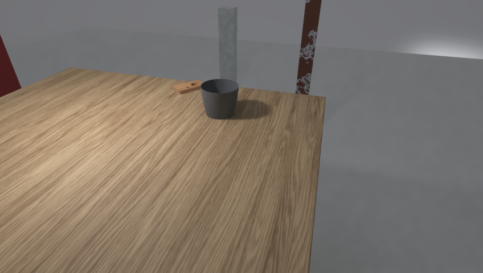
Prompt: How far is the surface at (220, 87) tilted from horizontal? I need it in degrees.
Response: 84 deg

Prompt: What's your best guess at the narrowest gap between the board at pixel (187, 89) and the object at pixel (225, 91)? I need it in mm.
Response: 158 mm

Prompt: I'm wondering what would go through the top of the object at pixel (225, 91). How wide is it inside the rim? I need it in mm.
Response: 118 mm

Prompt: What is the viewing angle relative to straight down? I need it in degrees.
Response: 58 deg

